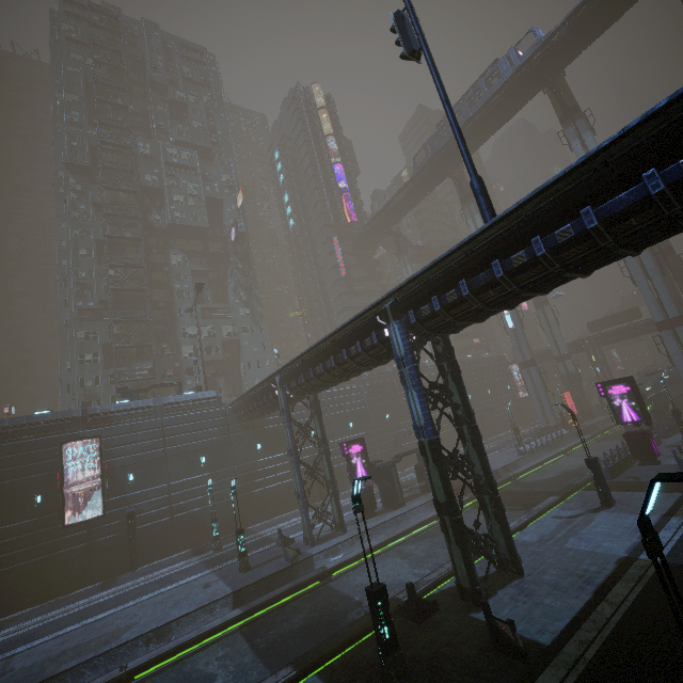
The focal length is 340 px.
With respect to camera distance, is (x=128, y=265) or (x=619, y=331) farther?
(x=619, y=331)

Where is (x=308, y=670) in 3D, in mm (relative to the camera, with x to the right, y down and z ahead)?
(-1165, 11787, 12227)

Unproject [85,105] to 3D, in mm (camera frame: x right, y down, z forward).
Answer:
(-40135, -37119, 53625)

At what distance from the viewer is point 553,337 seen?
5406 cm

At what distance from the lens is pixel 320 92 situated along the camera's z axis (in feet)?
258

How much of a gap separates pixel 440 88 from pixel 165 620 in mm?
26746

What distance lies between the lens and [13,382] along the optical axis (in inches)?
2461

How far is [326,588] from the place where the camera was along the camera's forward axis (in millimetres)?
19141

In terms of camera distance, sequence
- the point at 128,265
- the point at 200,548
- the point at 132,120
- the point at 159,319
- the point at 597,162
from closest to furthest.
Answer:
the point at 597,162, the point at 200,548, the point at 128,265, the point at 159,319, the point at 132,120

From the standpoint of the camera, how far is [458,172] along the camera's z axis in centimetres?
5438

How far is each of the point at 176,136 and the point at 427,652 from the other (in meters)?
72.7

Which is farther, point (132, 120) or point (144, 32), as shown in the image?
point (144, 32)

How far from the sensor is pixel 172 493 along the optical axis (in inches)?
1229

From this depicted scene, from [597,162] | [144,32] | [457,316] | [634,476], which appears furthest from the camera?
[144,32]

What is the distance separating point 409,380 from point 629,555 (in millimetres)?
10782

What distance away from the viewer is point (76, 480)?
28.2m

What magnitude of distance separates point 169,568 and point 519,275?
31178 millimetres

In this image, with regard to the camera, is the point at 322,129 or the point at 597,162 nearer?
the point at 597,162

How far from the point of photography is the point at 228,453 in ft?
115

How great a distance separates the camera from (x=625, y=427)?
33.6m

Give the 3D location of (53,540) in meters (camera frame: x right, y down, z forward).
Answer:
(-22.13, 15.32, 26.28)

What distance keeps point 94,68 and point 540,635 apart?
3177 inches

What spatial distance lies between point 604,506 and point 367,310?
16.7 m
